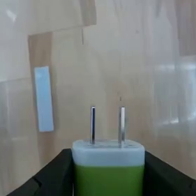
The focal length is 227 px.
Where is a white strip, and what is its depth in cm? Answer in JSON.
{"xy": [42, 98], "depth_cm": 13.8}
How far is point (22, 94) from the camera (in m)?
0.140
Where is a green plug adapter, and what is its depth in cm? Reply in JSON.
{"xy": [109, 190], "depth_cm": 8.3}
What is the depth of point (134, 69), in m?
0.128
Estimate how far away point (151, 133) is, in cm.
12.7
